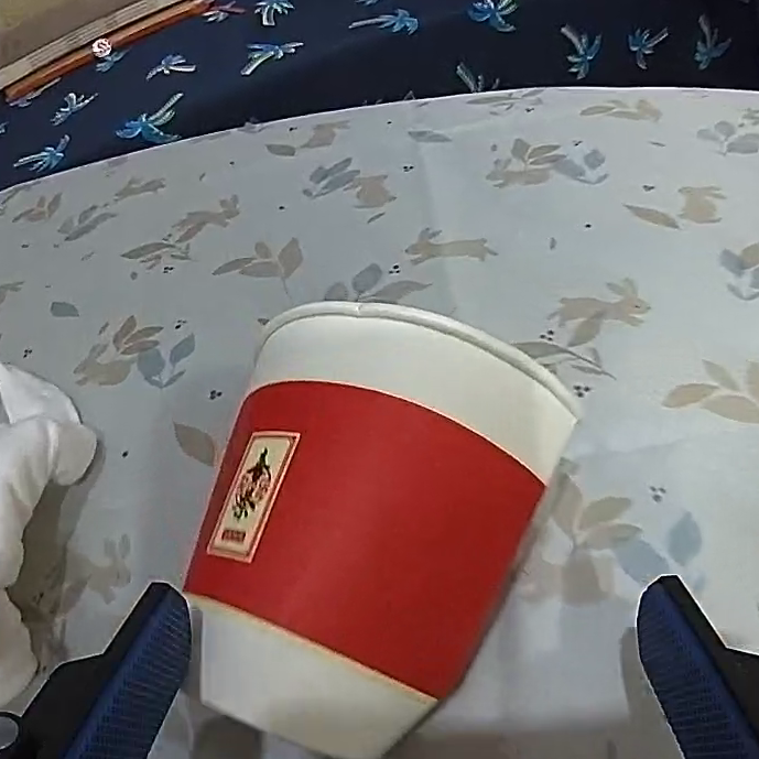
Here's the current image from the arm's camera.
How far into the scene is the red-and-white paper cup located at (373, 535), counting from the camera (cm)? It's about 12.1 cm away.
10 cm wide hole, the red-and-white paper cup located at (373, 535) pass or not yes
